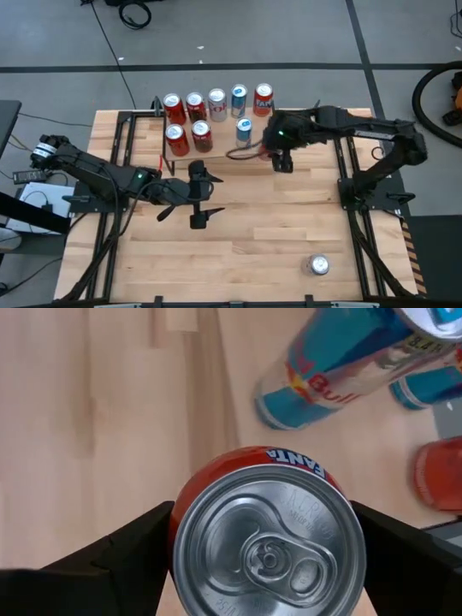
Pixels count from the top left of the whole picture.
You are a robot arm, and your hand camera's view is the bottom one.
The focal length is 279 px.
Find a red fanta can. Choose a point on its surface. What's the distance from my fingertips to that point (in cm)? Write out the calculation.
Where the fingertips would meet: pixel (263, 510), depth ~ 10.9 cm
Red fanta can: pixel (270, 539), depth ~ 8.1 cm
Forward = object depth - fingertip depth = 8.1 - 10.9 = -2.8 cm
Right of the fingertips ~ -0.1 cm
Down from the fingertips ~ 0.4 cm
Total distance = sqrt(forward**2 + right**2 + down**2) = sqrt((-2.8)**2 + (-0.1)**2 + 0.4**2) = 2.8 cm
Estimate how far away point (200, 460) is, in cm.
35.1
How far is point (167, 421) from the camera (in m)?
0.35
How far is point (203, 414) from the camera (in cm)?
36.0
